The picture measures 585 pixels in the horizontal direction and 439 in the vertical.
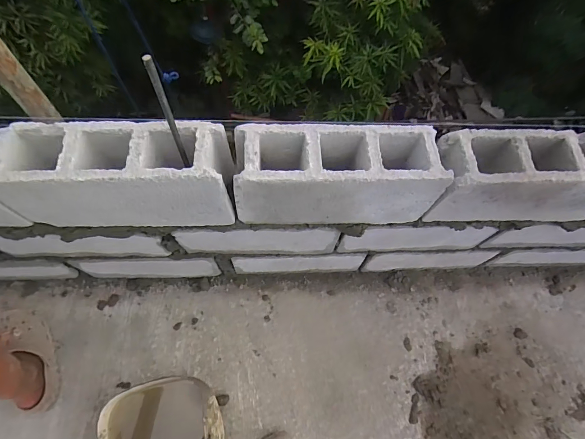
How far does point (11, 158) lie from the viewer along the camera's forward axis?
1.913ft

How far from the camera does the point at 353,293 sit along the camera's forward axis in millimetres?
1126

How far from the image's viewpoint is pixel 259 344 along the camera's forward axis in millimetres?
1055

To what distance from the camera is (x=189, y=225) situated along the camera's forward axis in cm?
74.4

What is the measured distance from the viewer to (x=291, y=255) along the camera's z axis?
3.147ft

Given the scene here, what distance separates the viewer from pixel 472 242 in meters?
0.91

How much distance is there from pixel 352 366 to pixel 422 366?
0.699 ft

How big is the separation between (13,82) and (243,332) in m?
0.82

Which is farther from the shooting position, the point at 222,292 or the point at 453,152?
the point at 222,292

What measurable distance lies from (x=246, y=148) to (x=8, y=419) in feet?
3.36

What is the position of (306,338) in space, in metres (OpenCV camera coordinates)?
(0.045, 0.372, 1.067)

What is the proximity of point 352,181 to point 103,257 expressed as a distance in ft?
2.32

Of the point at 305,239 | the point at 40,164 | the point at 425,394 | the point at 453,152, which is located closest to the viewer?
the point at 40,164

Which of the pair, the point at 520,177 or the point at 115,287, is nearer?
the point at 520,177

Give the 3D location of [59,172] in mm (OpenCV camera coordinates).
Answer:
(-373, -76, 561)

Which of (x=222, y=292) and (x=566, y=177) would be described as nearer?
(x=566, y=177)

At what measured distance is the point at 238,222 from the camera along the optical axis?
740 mm

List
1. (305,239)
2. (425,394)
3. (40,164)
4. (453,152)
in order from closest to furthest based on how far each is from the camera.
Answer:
(40,164) < (453,152) < (305,239) < (425,394)

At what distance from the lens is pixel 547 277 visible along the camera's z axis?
3.749ft

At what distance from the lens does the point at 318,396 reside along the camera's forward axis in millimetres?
1009

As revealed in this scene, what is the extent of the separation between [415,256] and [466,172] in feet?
1.45

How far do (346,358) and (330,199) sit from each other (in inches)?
24.54

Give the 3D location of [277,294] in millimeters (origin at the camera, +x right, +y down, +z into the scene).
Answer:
(-48, 244, 1111)
